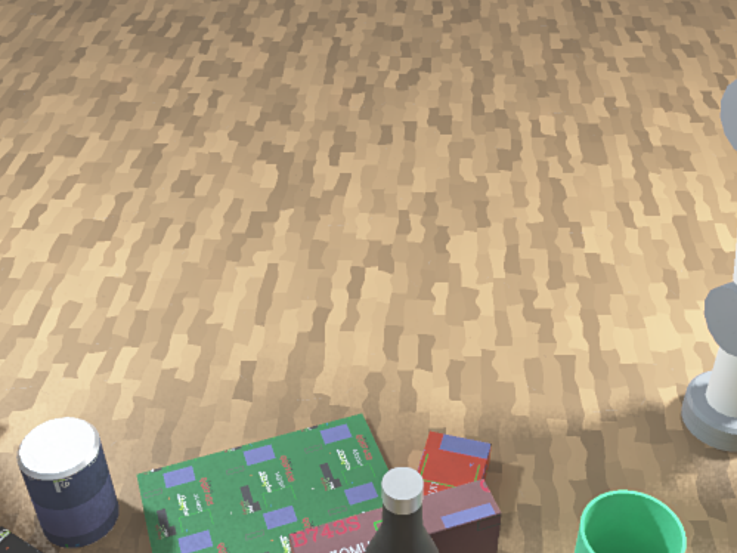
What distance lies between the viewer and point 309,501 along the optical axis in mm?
962

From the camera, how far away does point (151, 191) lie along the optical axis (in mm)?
1407

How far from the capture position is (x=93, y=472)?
2.925 feet

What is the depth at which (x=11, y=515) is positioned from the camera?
96.7cm

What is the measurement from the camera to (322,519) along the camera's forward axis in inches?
37.20

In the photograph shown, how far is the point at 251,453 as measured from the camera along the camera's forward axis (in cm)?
101.1

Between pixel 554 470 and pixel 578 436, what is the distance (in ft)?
0.183

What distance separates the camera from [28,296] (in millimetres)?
1228

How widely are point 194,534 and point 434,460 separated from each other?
0.246 m

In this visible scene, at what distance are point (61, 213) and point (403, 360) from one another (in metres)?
0.562

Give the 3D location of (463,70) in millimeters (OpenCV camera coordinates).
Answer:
(166, -362, 1688)

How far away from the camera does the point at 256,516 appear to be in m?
0.949

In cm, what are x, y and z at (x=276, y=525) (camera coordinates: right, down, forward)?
(-8.9, 24.1, 94.1)

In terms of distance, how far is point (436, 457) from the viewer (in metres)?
0.976

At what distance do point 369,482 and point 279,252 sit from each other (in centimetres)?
41.2

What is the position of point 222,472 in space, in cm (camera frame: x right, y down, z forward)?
(-14.9, 20.0, 99.2)
